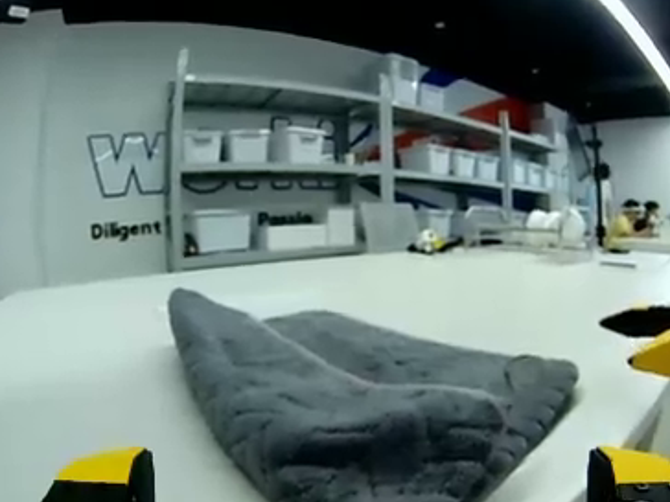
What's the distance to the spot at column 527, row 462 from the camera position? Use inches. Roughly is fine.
7in.
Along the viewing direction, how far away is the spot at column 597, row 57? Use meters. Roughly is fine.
3.32m.
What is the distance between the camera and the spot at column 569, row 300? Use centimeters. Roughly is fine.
55cm.
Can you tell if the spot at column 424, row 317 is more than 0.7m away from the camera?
No.
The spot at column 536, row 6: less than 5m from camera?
Yes.
